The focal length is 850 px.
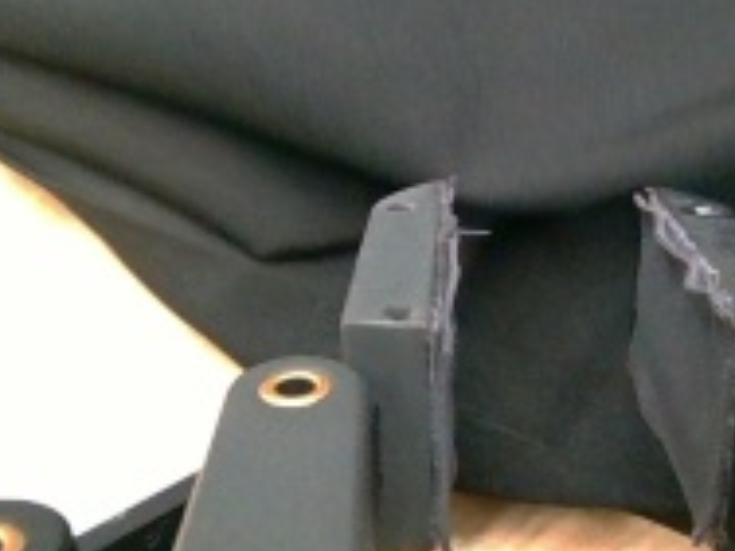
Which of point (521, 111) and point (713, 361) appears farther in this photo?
point (521, 111)

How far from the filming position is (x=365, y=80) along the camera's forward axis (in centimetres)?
11.7

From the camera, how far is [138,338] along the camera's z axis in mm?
119

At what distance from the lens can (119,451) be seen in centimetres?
11.0

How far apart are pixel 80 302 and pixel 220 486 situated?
68 mm

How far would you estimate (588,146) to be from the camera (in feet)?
0.36

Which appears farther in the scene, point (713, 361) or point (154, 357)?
point (154, 357)

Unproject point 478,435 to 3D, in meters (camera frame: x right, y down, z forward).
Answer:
(0.014, 0.020, 0.105)

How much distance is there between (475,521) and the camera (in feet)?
0.35

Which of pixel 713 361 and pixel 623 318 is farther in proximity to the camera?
pixel 623 318

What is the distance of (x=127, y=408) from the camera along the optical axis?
114mm

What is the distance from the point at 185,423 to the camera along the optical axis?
112 mm

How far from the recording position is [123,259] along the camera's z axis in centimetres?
12.1

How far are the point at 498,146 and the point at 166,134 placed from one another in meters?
0.05

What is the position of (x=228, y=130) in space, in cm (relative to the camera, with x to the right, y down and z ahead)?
(-2.0, -2.2, 12.8)

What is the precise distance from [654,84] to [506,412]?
0.168 feet

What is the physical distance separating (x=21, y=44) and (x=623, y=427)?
101 mm

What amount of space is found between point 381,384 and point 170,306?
0.05 meters

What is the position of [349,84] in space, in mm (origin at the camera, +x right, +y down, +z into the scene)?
(-2, -26, 117)

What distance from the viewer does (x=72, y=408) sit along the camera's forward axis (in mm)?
124

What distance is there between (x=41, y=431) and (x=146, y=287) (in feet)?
0.09
